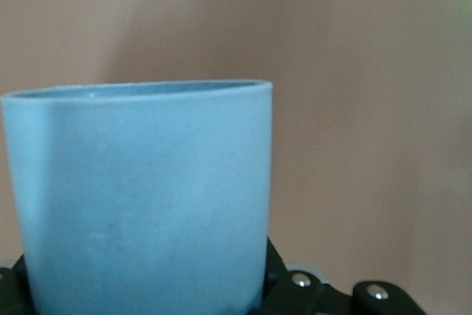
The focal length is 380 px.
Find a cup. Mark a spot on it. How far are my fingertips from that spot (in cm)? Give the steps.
Where the fingertips would meet: pixel (156, 250), depth ~ 16.4 cm
Cup: pixel (141, 180), depth ~ 8.4 cm
Forward = object depth - fingertip depth = 8.4 - 16.4 = -8.0 cm
Right of the fingertips ~ 0.2 cm
Down from the fingertips ~ -4.6 cm
Distance = sqrt(forward**2 + right**2 + down**2) = sqrt((-8.0)**2 + 0.2**2 + (-4.6)**2) = 9.2 cm
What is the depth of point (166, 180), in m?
0.086
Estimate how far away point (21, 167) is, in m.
0.092
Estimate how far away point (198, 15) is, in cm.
54.8
